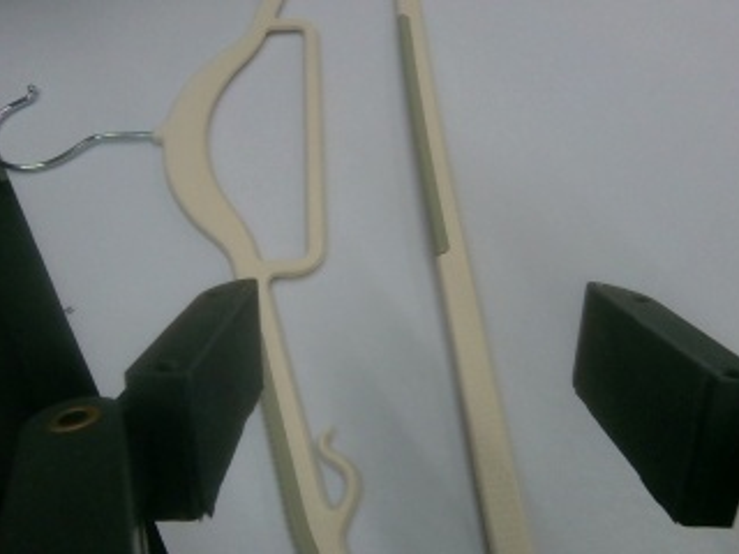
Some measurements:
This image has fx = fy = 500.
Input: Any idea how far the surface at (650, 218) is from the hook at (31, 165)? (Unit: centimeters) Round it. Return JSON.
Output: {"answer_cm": 27}
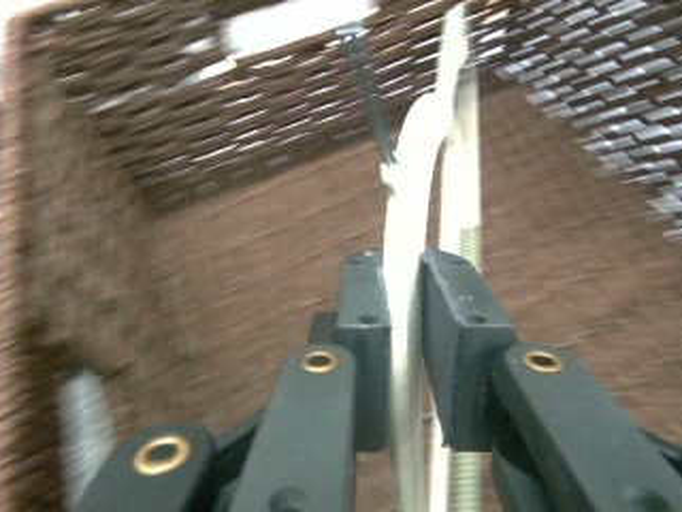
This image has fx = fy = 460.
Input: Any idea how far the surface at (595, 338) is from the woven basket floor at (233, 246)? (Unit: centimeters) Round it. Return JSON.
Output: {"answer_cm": 20}
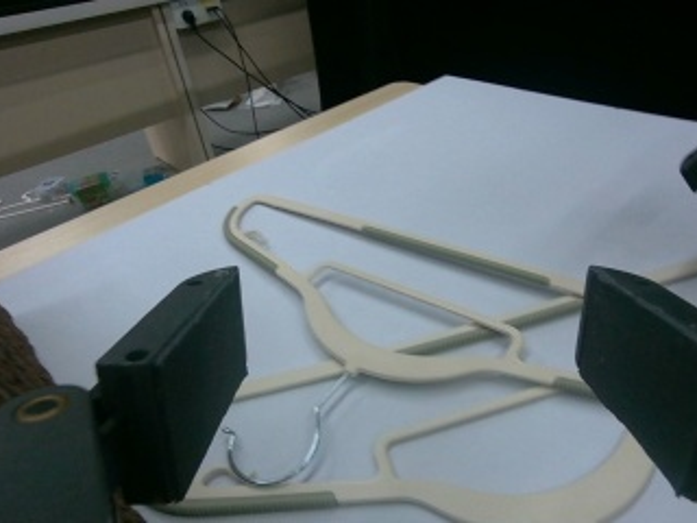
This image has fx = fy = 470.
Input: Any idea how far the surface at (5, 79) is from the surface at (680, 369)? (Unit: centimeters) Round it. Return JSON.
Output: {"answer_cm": 161}
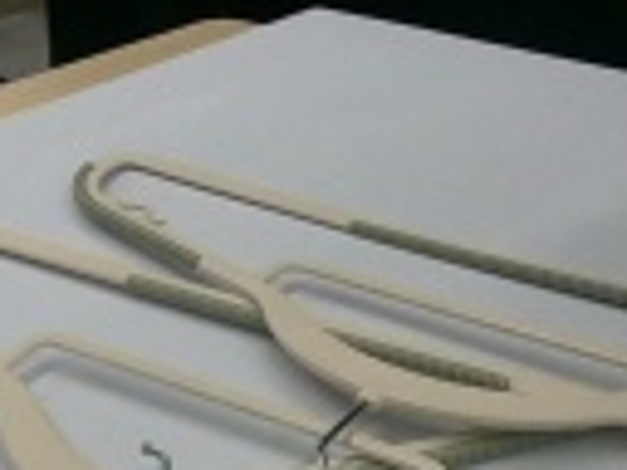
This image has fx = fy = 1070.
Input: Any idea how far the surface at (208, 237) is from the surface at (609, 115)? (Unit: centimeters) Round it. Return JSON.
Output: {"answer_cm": 24}
